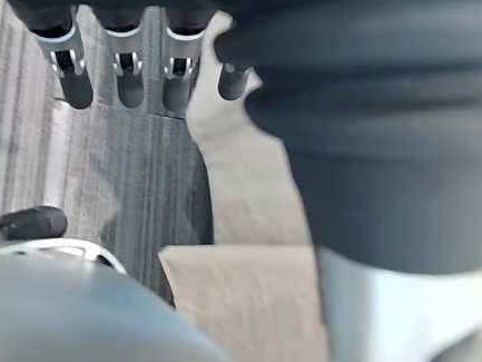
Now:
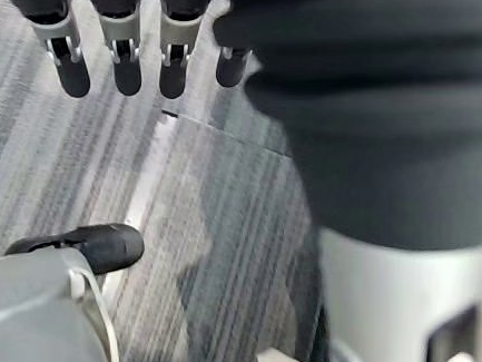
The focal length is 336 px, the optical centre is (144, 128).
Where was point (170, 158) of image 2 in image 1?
[72, 138]
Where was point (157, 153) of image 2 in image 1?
[59, 135]
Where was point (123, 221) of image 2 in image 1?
[42, 201]
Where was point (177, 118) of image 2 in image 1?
hidden
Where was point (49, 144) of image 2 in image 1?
out of view
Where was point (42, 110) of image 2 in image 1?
out of view
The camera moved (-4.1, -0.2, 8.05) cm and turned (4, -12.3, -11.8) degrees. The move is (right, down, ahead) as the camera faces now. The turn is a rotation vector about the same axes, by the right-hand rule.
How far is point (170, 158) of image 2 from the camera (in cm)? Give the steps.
Same point in image 1: (72, 138)
Lens distortion: small
Without the rotation = (72, 138) rotated by (-4, 12.3, 11.8) degrees = (142, 154)
Parallax in x = 142 - 170 = -28 px
Pixels from centre = 142 - 144 = -2 px
Depth = (focal length * move right - pixels from centre * move ahead) / parallax = (336 * (-4.1) - (-2) * 8.05) / (-28) = (-1377.6 - (-16.1)) / (-28) = -1361.5 / (-28) = 48.6 cm
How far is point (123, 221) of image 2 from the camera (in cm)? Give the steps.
Same point in image 1: (42, 201)
Lens distortion: small
Without the rotation = (42, 201) rotated by (-4, 12.3, 11.8) degrees = (101, 207)
Parallax in x = 101 - 123 = -22 px
Pixels from centre = 101 - 144 = -43 px
Depth = (focal length * move right - pixels from centre * move ahead) / parallax = (336 * (-4.1) - (-43) * 8.05) / (-22) = (-1377.6 - (-346.15)) / (-22) = -1031.45 / (-22) = 46.9 cm
